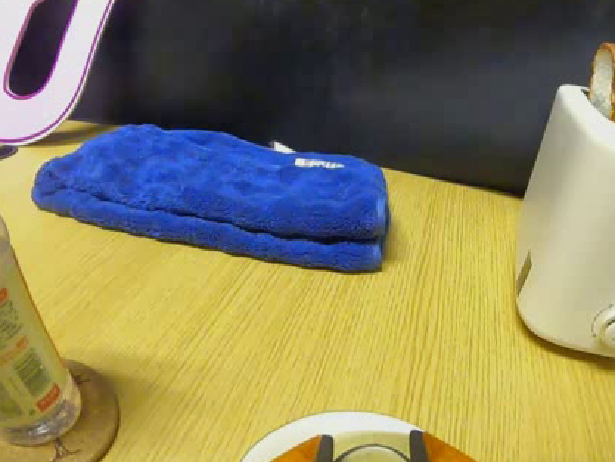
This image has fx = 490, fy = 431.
Input: Between pixel x=375, y=369 and pixel x=280, y=77, which is further from where the shot was taken?
Output: Pixel x=280, y=77.
Input: What's the camera's distance to pixel x=395, y=365? [metres]
Output: 0.269 m.
Input: Pixel x=513, y=259 and pixel x=549, y=220: which of them is farther from the lens?
Output: Pixel x=513, y=259.
Input: Could you work out the distance between pixel x=513, y=259 and pixel x=519, y=411? [metres]
Output: 0.185 m.
Input: Less than 0.1 m from the camera: is that where pixel x=131, y=416 is? Yes or no?
Output: No.
